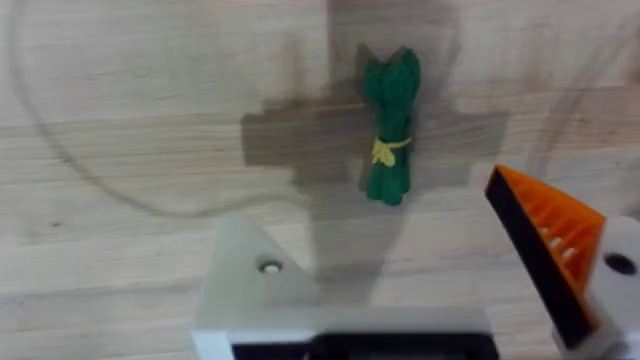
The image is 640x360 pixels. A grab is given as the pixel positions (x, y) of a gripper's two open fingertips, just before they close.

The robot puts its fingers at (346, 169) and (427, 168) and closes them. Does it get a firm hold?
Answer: Yes

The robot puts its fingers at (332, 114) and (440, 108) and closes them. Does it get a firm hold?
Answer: Yes

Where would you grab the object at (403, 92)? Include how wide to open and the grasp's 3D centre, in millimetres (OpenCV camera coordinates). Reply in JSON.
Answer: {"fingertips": [[354, 131], [420, 127]], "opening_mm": 44, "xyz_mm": [46, -36, 239]}

